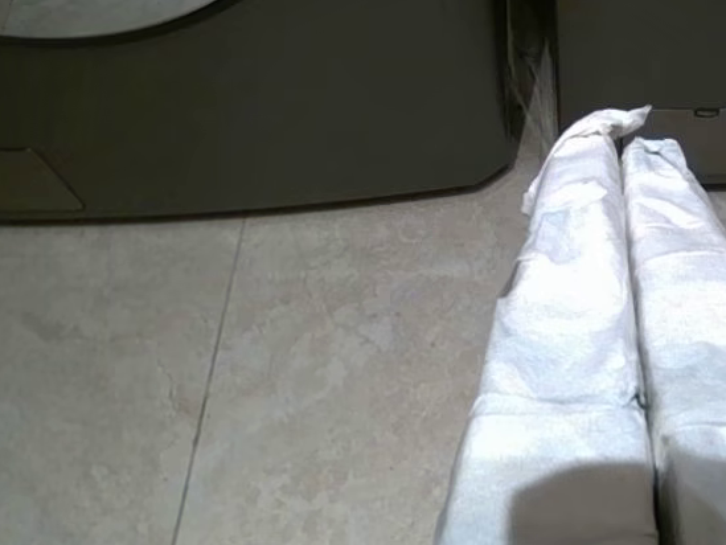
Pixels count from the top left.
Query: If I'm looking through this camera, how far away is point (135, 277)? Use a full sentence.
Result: Judging by eye, point (135, 277) is 105.7 cm from the camera.
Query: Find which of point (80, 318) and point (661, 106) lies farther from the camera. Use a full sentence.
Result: In terms of distance to the camera, between point (80, 318) and point (661, 106) the larger belongs to point (80, 318).
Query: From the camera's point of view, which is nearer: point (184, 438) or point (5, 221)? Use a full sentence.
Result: Checking point (184, 438) against point (5, 221), the one with less depth is point (184, 438).
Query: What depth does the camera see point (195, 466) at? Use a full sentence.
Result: In this image, the depth of point (195, 466) is roughly 92.0 cm.
